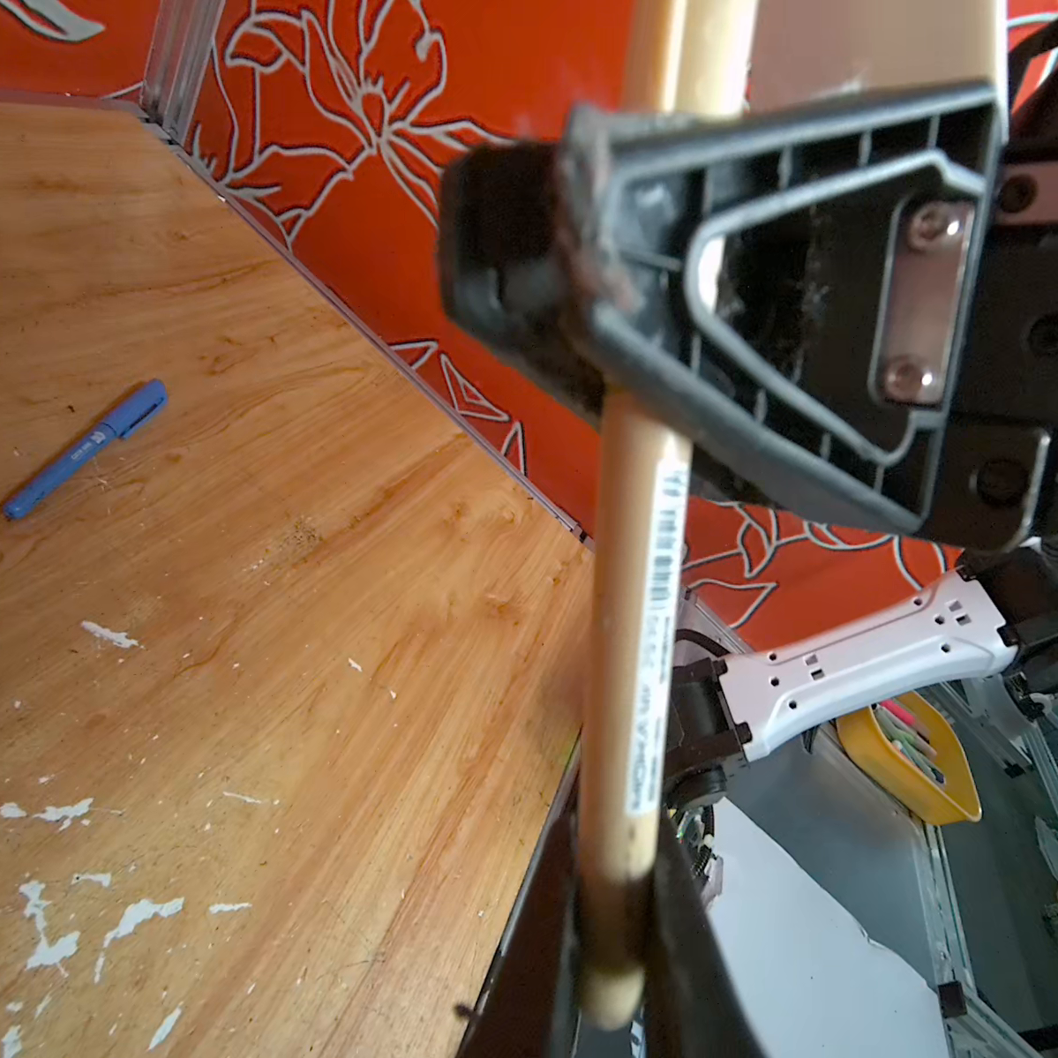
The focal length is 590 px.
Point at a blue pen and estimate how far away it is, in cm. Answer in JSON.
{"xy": [88, 448], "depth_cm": 38.2}
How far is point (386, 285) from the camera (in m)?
0.71
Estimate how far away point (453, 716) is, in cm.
45.4
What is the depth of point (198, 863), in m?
0.31
